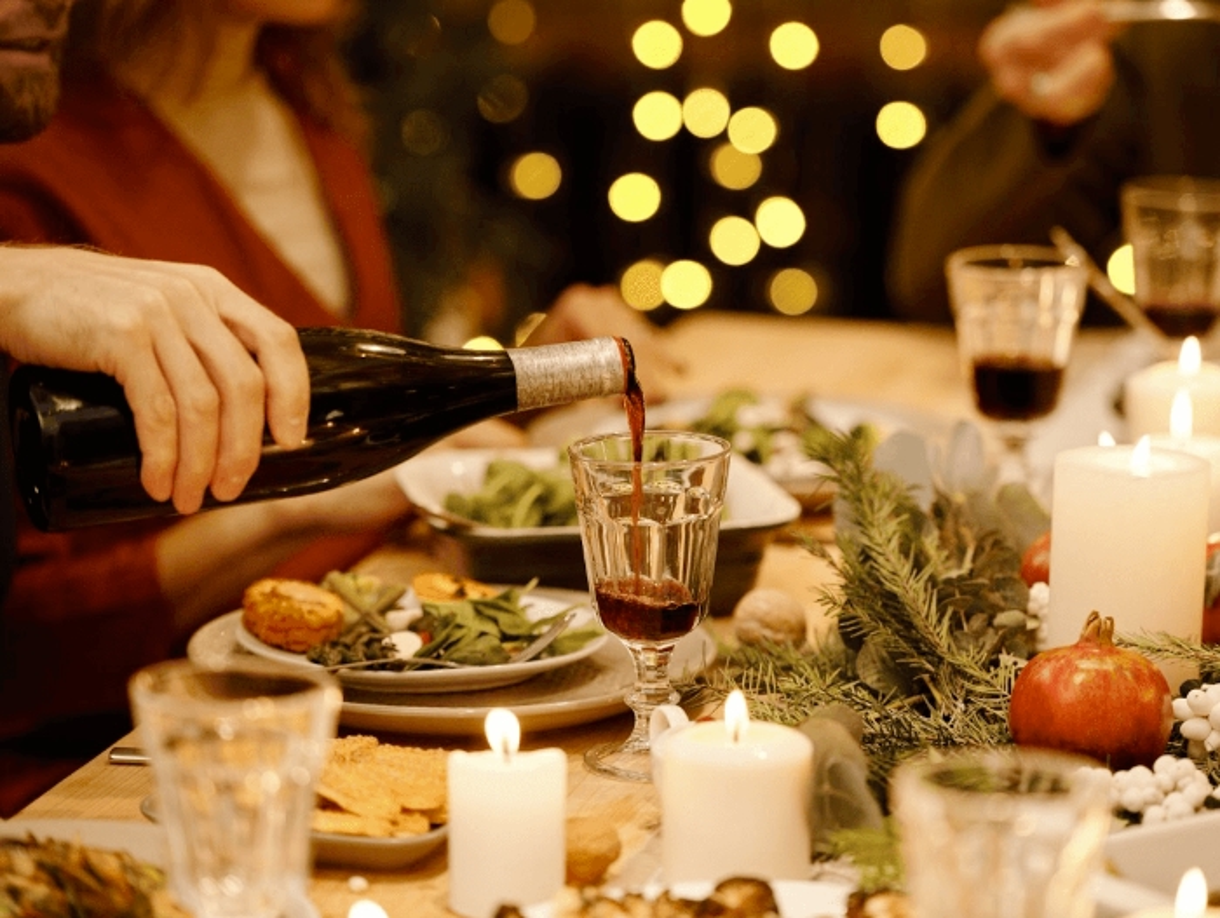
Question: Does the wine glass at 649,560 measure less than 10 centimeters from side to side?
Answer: Yes

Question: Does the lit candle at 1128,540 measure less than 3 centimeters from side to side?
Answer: No

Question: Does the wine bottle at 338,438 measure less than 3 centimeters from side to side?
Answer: No

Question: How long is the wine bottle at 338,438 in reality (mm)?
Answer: 307

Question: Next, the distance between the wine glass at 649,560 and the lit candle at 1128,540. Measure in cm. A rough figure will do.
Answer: 22

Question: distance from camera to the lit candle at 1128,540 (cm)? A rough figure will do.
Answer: 114

